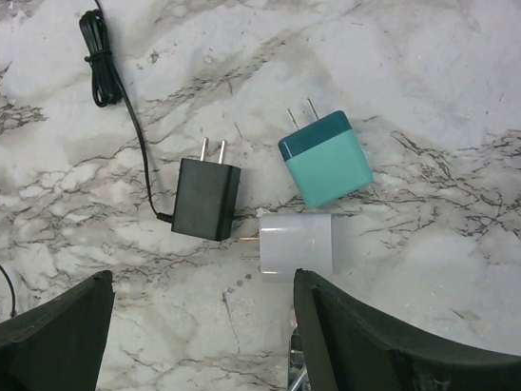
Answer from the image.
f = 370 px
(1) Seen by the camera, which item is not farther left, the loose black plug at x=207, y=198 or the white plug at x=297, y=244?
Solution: the white plug
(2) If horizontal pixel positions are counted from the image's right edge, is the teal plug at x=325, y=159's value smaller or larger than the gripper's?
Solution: smaller
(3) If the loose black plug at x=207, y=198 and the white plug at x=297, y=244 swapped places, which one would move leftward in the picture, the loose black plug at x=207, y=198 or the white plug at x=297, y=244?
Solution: the white plug
